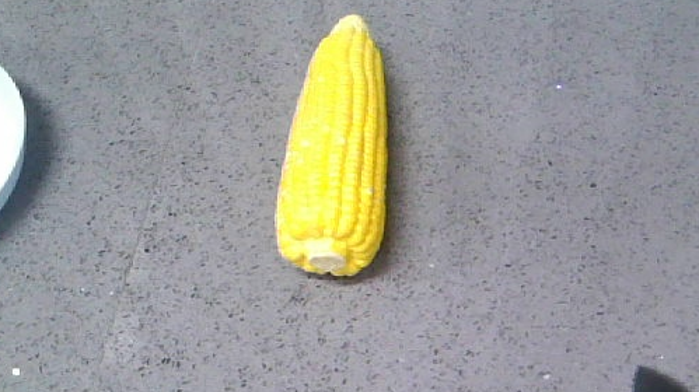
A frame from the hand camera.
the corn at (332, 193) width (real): 4.9cm
